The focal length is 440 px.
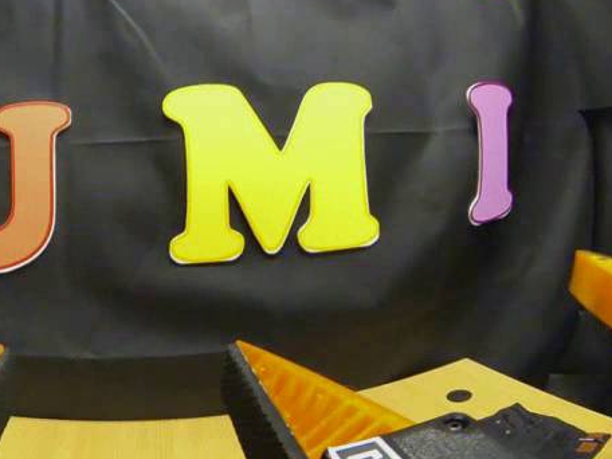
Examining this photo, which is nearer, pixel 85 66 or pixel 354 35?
pixel 85 66

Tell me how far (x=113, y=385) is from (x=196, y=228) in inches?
12.54

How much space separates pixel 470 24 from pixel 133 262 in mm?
867

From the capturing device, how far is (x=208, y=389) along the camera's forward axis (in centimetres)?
66.1

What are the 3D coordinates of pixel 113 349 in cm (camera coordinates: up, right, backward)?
(-21.6, -27.4, -58.3)

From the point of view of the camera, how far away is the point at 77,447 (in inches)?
19.85

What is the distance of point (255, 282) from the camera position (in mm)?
659

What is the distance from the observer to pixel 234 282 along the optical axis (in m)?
0.643

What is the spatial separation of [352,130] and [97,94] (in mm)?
416

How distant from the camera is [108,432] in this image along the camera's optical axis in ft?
1.835

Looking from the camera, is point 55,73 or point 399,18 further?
point 399,18

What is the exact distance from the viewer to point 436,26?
77.9cm

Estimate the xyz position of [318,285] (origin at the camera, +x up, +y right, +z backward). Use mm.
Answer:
(-101, 24, -698)

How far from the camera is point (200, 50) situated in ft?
1.943

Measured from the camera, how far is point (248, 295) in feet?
2.144

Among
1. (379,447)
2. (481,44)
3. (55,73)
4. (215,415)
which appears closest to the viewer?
(379,447)

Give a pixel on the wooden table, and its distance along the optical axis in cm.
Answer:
[114,450], 51.6 cm

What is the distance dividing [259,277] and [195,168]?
21.4 cm
